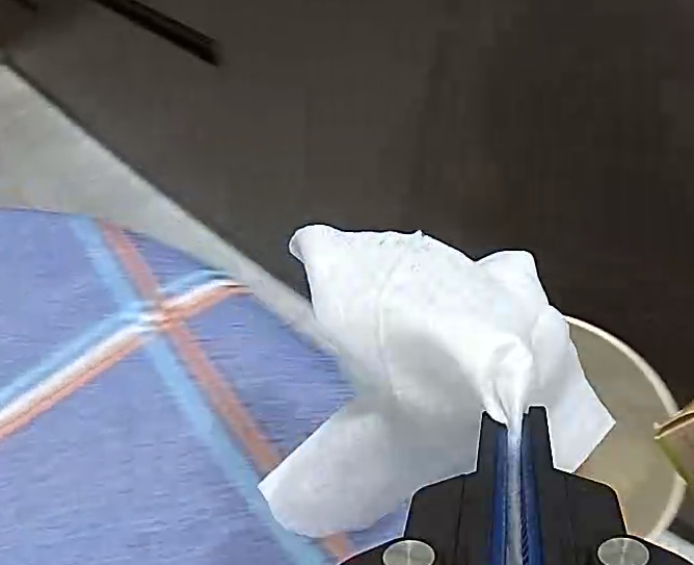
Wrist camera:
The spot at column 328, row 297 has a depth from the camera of 153 mm.
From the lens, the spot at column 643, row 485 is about 344 mm away.
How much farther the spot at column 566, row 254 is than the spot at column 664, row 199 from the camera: 116 mm.
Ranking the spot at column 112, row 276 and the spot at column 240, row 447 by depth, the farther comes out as the spot at column 112, row 276.
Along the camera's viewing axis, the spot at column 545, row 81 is 507 mm out.
